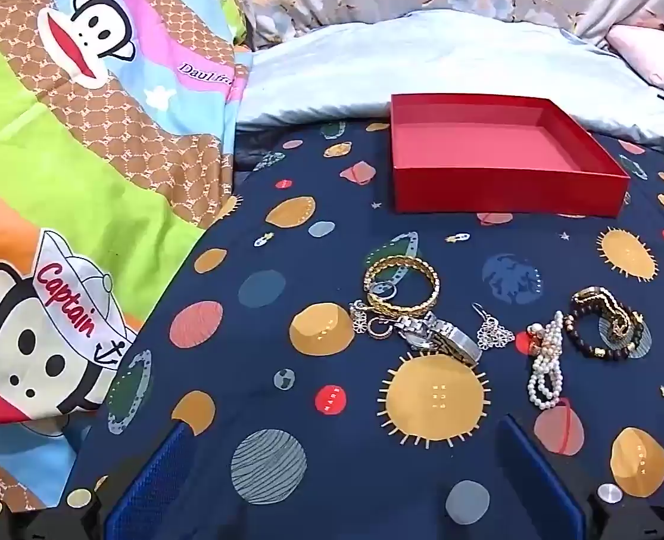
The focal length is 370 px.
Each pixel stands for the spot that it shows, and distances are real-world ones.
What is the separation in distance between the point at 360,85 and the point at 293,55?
428 millimetres

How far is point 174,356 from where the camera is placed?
0.857 feet

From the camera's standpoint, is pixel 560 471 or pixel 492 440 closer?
pixel 560 471

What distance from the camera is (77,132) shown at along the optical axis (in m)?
0.362

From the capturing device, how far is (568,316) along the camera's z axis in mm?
225

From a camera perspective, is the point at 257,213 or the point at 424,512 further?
the point at 257,213

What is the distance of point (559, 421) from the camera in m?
0.176

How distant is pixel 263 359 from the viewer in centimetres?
24.6

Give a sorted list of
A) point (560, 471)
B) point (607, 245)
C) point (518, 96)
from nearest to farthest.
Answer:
point (560, 471), point (607, 245), point (518, 96)

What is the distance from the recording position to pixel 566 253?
27.1 cm

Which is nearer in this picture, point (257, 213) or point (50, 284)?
point (50, 284)

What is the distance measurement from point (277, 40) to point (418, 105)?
93.8 cm

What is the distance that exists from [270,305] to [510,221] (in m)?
0.226

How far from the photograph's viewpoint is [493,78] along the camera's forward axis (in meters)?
0.554

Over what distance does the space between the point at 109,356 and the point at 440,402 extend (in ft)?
1.011

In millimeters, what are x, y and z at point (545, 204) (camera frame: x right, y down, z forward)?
(202, -67, 303)

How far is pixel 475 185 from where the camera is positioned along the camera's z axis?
0.305 metres

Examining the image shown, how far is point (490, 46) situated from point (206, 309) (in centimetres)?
96.7

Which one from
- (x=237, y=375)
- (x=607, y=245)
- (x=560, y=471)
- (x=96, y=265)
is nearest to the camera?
(x=560, y=471)

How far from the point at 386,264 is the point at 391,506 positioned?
0.183 meters

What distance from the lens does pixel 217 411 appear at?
0.221 m

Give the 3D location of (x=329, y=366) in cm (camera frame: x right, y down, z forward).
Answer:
(-0.2, 6.3, 23.4)

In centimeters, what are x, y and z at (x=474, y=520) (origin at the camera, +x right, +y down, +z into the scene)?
(7.4, 12.8, 14.7)
